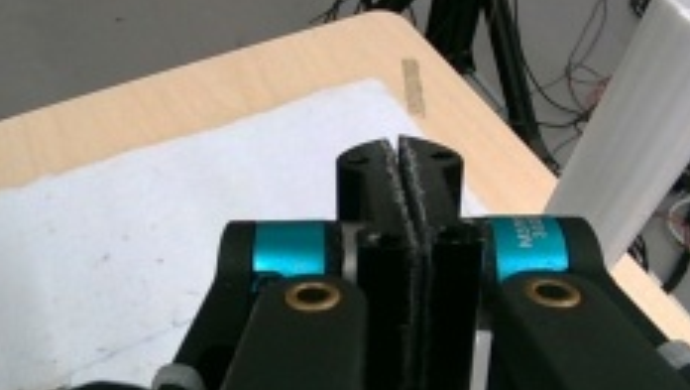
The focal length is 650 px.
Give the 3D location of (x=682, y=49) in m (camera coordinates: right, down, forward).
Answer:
(0.054, -0.023, 0.105)

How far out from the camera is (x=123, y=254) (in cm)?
37.2

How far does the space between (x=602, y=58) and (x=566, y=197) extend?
5.243ft

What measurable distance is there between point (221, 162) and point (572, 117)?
1.19 meters

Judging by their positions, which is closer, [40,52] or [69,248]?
[69,248]

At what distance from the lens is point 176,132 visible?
460mm

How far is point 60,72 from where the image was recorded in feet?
4.65

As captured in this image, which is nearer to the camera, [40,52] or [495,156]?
[495,156]

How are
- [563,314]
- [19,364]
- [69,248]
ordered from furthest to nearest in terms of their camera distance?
[69,248]
[19,364]
[563,314]

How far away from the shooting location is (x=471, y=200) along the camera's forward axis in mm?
430

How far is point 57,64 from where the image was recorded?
143.4cm

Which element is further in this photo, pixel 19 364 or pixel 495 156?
pixel 495 156

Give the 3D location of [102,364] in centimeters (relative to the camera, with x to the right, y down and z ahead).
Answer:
(-12.5, 8.8, 32.8)

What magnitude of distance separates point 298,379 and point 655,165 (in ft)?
0.28

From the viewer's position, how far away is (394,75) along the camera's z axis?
0.51 m

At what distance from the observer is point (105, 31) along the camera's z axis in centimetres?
151.0

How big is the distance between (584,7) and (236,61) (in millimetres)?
1457

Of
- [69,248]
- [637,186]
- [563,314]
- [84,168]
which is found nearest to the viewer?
[563,314]

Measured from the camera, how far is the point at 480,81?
1.51 meters

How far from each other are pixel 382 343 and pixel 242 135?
360mm

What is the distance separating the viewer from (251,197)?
405 millimetres

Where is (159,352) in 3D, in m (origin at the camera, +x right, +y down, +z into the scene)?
(-0.097, 0.083, 0.335)

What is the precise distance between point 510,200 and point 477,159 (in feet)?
0.14
